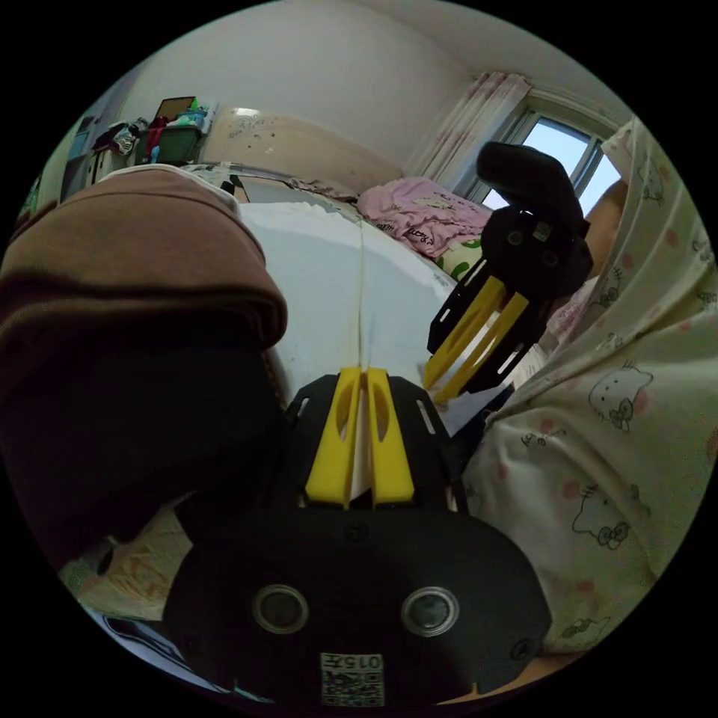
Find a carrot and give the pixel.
no carrot in view

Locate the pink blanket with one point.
(419, 209)

